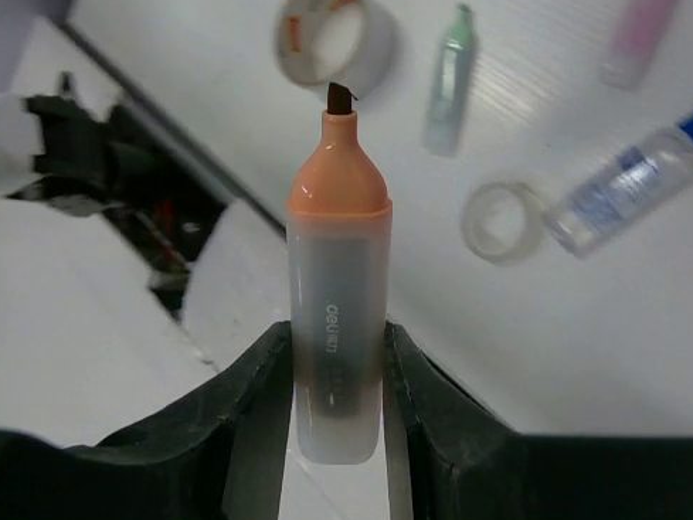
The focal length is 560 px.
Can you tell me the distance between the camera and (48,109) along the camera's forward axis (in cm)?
44.1

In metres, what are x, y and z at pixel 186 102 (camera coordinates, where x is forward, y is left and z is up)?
(0.551, 0.157, 0.155)

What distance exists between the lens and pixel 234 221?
0.507 m

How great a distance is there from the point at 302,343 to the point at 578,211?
0.850ft

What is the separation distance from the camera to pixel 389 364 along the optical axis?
0.112m

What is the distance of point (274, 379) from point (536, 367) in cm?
29.8

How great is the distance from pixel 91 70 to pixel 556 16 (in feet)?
1.631

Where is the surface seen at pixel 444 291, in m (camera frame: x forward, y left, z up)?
(0.404, -0.071, -0.023)

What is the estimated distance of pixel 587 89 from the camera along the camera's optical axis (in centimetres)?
35.2

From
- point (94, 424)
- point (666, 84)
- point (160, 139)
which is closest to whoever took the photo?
point (666, 84)

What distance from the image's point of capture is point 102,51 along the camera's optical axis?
0.625 meters

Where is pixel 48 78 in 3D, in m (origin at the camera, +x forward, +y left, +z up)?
(0.665, 0.354, 0.216)

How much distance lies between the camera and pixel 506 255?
378 mm

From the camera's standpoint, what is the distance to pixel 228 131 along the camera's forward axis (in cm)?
51.9

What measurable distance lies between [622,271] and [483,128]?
13.4 centimetres

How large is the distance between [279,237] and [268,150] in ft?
0.260

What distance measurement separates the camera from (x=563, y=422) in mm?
359

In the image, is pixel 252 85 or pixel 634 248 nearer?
pixel 634 248

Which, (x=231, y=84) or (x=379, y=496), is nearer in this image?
(x=379, y=496)

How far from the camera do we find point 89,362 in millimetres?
634

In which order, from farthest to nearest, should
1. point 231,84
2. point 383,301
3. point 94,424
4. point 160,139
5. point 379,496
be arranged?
1. point 94,424
2. point 160,139
3. point 231,84
4. point 379,496
5. point 383,301

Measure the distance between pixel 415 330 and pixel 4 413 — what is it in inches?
24.01

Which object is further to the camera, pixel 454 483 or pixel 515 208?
pixel 515 208
